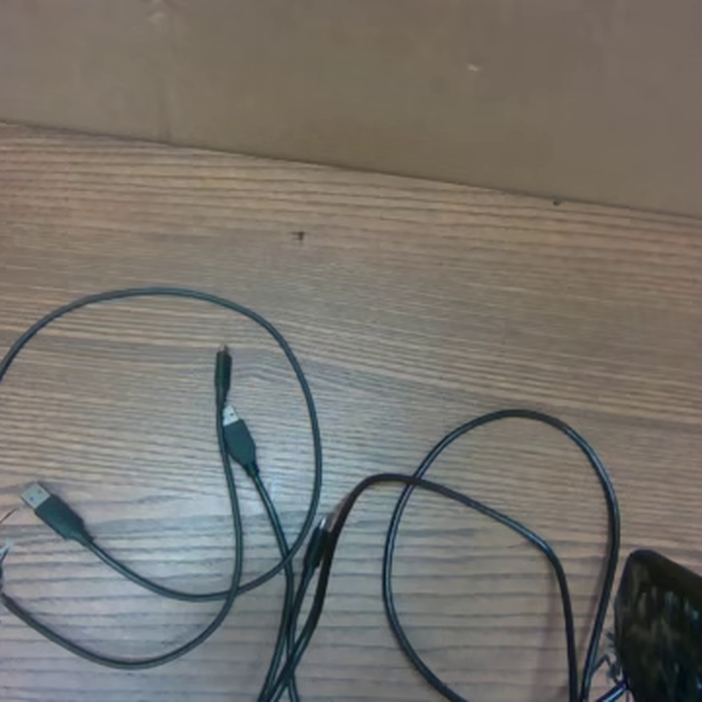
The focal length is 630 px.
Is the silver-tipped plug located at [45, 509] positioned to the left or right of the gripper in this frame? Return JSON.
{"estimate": "left"}
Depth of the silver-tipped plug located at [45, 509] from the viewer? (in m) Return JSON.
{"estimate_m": 0.378}
